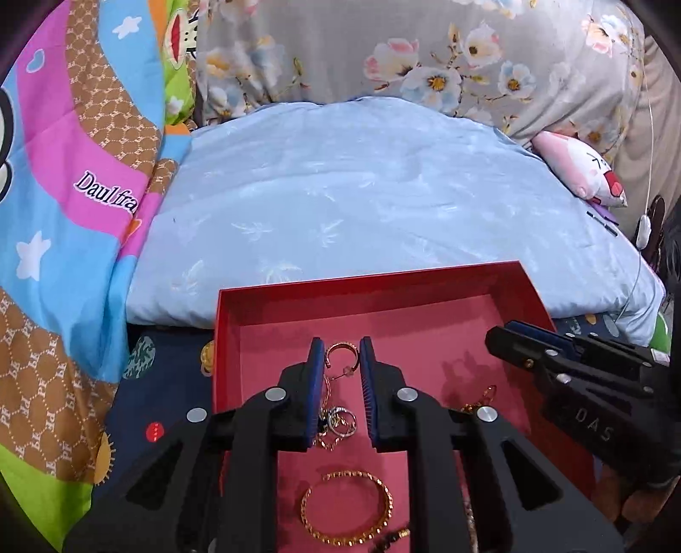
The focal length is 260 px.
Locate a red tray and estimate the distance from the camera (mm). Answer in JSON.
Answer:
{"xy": [298, 294], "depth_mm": 170}

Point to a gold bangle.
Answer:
[346, 513]

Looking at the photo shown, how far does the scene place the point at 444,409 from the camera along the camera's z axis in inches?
2.63

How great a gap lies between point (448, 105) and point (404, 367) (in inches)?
37.61

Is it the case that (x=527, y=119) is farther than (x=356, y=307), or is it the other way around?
(x=527, y=119)

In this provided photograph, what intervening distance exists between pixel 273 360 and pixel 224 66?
93.1 cm

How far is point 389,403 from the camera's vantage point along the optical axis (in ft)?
0.246

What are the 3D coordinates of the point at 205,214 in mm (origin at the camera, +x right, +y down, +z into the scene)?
(-164, -75, 281)

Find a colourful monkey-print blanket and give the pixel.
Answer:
(64, 213)

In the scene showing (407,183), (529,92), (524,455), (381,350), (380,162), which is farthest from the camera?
(529,92)

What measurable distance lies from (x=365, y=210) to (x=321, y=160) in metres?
0.179

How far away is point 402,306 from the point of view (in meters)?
0.210

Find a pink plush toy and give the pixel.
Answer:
(583,170)

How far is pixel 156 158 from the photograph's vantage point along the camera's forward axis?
323 millimetres

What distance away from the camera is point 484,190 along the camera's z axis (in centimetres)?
42.1

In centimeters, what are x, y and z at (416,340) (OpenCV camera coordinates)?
(5.9, 5.1, 19.6)

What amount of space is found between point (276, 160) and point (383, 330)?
360 millimetres

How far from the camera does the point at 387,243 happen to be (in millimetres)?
275

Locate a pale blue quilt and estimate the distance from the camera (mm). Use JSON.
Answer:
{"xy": [362, 204], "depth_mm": 326}

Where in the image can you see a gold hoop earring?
(341, 355)

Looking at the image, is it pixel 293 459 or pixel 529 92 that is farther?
pixel 529 92

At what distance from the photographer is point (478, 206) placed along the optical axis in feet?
1.193

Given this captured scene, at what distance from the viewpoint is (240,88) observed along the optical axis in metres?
0.686
